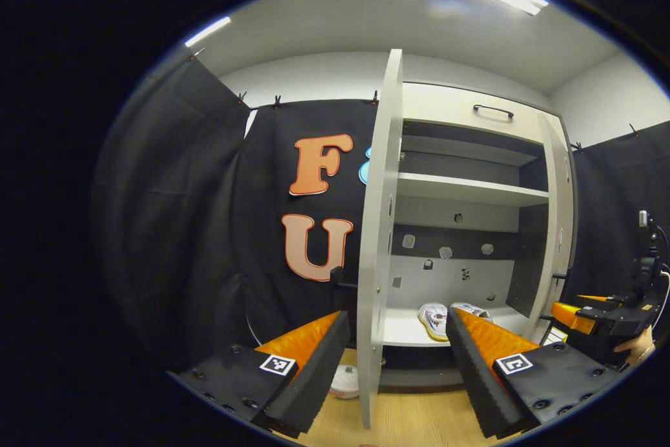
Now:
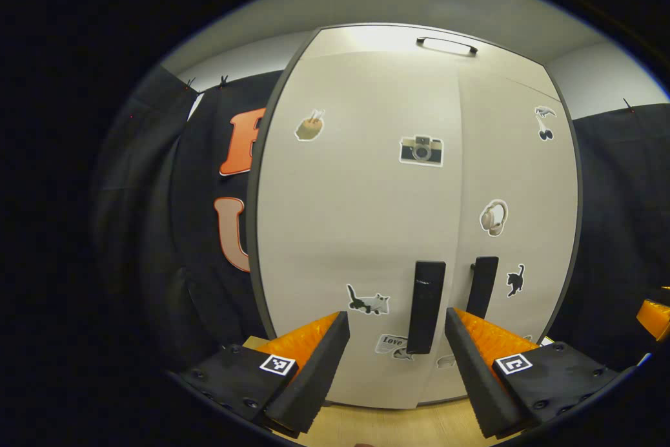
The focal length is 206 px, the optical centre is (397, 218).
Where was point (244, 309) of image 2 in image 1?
[299, 314]
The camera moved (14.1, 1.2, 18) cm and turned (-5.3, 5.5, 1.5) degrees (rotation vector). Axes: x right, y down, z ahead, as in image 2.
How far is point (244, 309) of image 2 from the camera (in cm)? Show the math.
In image 1: (299, 314)
Lens distortion: too large to triangulate
Depth by eye ≈ 66.0 cm
